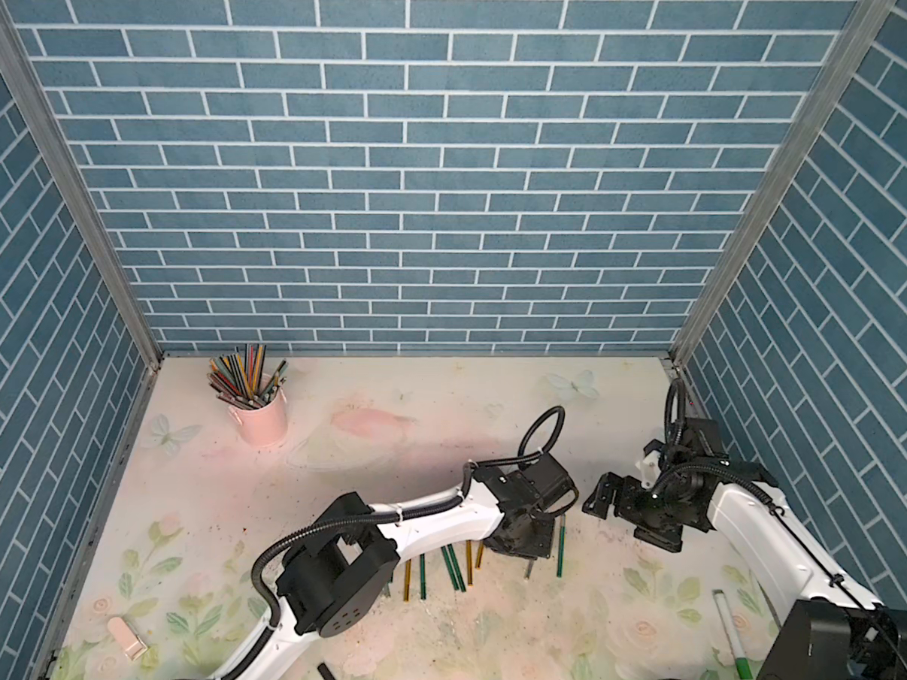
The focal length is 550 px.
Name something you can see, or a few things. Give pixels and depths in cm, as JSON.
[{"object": "coloured pencils bundle", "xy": [238, 376], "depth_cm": 100.0}, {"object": "pink metal pencil cup", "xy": [265, 425], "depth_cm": 102.4}, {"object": "pink eraser", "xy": [131, 644], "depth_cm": 81.5}]
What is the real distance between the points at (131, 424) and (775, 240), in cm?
128.5
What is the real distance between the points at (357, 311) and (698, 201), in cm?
67.5
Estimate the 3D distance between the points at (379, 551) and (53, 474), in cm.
66.0
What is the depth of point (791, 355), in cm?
92.6
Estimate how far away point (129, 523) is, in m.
0.977
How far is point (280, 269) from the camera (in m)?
1.098
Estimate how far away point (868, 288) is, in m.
0.779
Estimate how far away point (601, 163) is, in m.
0.938
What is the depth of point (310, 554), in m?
0.579
